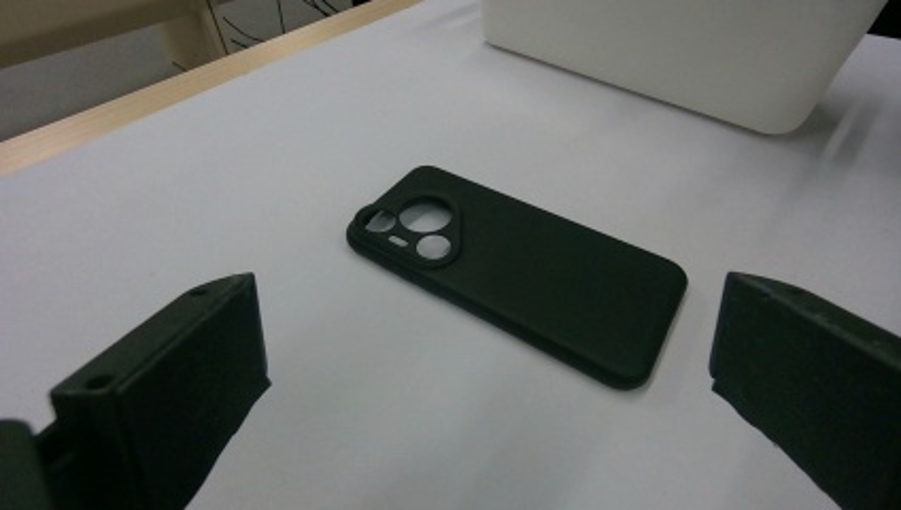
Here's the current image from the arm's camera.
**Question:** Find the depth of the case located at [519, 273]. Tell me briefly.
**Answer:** The case located at [519, 273] is at a depth of 22.9 cm.

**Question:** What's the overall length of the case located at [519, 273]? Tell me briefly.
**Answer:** The object referred to as the case located at [519, 273] is roughly 16.5 cm long.

